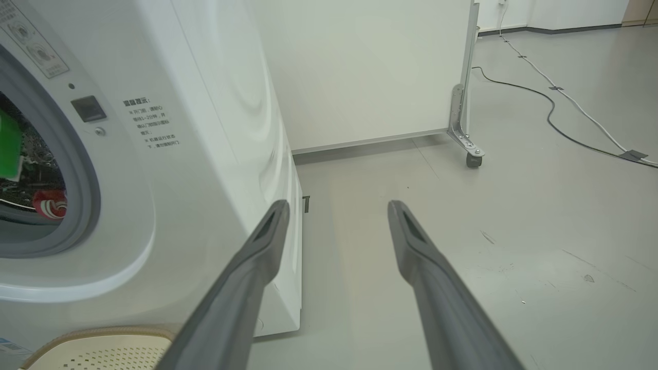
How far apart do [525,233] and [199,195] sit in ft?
2.311

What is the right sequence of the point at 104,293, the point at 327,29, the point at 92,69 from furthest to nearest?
the point at 327,29 > the point at 104,293 > the point at 92,69

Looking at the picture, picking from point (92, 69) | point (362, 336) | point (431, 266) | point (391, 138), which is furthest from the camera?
point (391, 138)

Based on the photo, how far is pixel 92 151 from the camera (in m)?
0.246

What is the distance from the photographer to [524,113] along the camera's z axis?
1072 mm

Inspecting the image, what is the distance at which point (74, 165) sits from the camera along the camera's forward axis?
249 millimetres

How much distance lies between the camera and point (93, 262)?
336 mm

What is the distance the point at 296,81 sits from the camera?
2.556 feet

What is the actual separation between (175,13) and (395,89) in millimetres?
718

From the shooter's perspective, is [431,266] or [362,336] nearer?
[431,266]

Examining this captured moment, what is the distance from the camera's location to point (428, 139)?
1026mm

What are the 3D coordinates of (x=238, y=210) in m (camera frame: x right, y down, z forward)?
(-0.104, 0.007, 0.291)

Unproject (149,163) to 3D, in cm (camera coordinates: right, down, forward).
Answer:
(-17.4, -4.0, 24.1)

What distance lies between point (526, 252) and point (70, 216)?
0.807 metres

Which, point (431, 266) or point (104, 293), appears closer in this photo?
point (431, 266)

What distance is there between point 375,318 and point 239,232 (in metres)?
0.340

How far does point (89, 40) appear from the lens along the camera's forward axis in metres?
0.176

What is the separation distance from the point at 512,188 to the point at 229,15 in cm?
80.9

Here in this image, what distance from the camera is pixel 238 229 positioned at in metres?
0.306

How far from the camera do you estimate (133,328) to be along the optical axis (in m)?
0.400

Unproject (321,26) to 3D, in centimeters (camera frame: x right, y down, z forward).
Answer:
(-1.9, -50.0, 69.3)

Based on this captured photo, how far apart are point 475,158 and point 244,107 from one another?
72.5 centimetres
